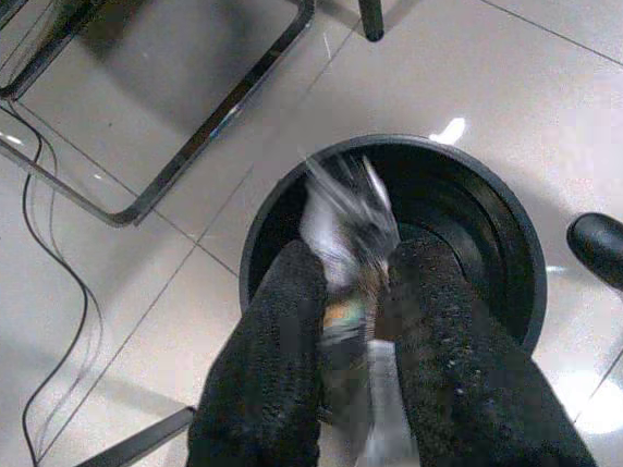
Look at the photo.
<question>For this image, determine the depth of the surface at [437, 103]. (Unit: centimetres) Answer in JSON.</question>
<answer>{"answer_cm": 67.9}</answer>
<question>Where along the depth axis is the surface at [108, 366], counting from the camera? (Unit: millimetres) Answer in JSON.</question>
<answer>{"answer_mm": 720}</answer>
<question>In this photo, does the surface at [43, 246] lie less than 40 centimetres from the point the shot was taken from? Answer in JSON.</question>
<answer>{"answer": false}</answer>
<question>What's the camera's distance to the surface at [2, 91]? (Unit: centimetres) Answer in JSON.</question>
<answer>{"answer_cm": 87.1}</answer>
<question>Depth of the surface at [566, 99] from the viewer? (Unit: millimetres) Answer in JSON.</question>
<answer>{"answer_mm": 638}</answer>
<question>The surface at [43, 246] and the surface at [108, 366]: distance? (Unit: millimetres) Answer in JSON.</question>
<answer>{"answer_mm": 246}</answer>
